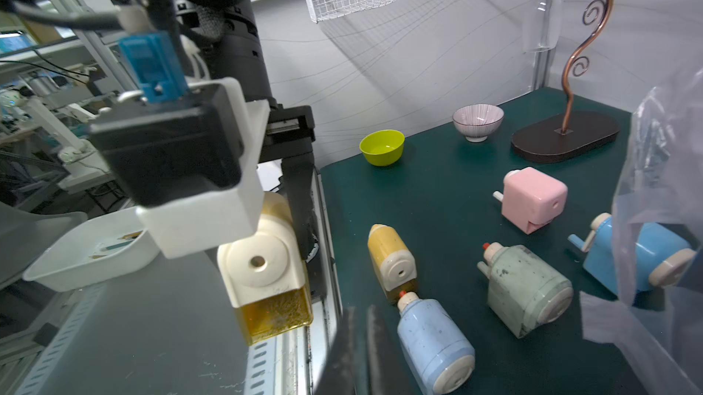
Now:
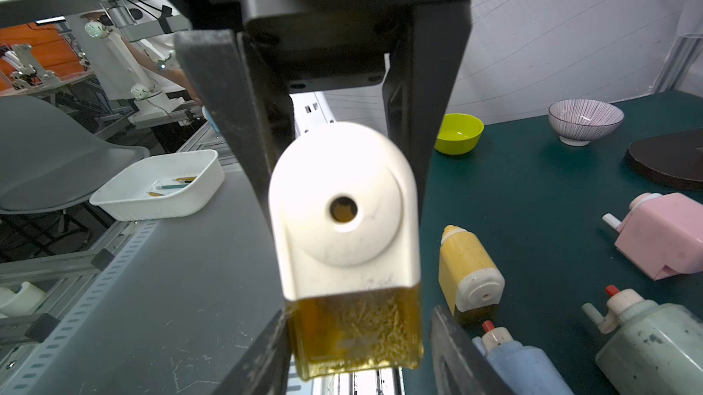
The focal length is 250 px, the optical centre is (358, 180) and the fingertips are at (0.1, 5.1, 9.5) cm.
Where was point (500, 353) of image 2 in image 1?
[406, 310]
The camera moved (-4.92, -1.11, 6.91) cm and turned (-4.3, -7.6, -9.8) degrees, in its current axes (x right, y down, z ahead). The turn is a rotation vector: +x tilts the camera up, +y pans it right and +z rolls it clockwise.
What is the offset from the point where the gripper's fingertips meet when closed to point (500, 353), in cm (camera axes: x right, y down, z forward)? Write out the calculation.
In image 1: (406, 310)
Lens distortion: small
Corrected for the turn = (406, 310) rotated by (4.3, 7.6, 9.8) degrees = (417, 299)
Disparity in x = 417 - 500 = -83 px
Pixels from centre = 417 - 358 = 59 px
Depth = (focal length * move right - pixels from centre * move ahead) / disparity = (250 * (-4.92) - 59 * 6.91) / (-83) = (-1230 - 407.69) / (-83) = -1637.69 / (-83) = 19.7 cm
Right of the camera ~ 11.1 cm
Down from the camera ~ 12.8 cm
From the fingertips = (right, down, depth) - fingertips = (11.1, 12.8, 19.7) - (0.1, 5.1, 9.5) = (11.0, 7.7, 10.2) cm
Is that point where the fingertips would close? no
